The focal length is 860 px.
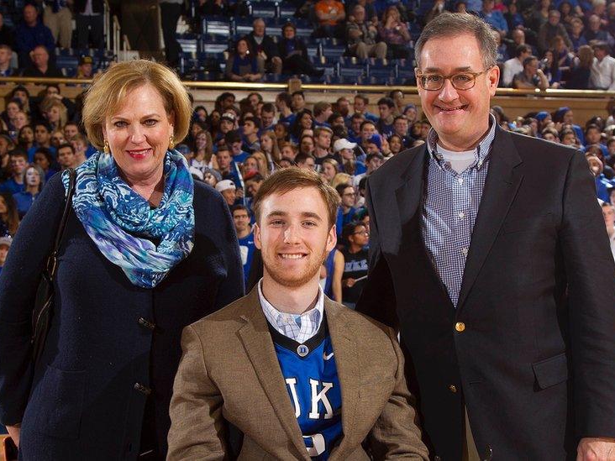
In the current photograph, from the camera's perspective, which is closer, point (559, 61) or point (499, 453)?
point (499, 453)

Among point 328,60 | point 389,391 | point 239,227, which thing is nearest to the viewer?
point 389,391

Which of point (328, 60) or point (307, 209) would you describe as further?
point (328, 60)

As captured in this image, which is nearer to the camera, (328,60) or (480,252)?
(480,252)

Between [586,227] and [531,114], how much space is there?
32.3ft

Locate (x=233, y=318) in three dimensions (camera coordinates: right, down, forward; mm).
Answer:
(-183, 219, 2145)

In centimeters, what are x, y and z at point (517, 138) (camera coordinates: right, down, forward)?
(56, -24, 228)

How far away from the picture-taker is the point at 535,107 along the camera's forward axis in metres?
12.3

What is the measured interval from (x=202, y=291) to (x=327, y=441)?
0.52 meters

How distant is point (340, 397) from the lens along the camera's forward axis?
2101mm

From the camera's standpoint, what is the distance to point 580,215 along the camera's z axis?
6.97ft

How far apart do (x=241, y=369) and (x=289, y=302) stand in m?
0.22

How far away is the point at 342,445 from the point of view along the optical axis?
2029 millimetres

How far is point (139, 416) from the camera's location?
2.20 meters

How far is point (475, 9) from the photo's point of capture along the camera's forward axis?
13.5m

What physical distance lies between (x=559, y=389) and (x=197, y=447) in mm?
913

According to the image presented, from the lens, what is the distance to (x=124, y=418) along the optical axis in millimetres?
2195

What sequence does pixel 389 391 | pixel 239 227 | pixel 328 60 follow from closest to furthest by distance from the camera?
1. pixel 389 391
2. pixel 239 227
3. pixel 328 60

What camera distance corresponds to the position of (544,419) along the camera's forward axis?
7.08 feet

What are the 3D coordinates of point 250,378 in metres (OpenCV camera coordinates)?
(-0.14, 0.35, 2.07)

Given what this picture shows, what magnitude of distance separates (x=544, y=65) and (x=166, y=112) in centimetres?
1171

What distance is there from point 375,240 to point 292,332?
387mm

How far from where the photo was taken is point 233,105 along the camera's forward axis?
32.1 ft
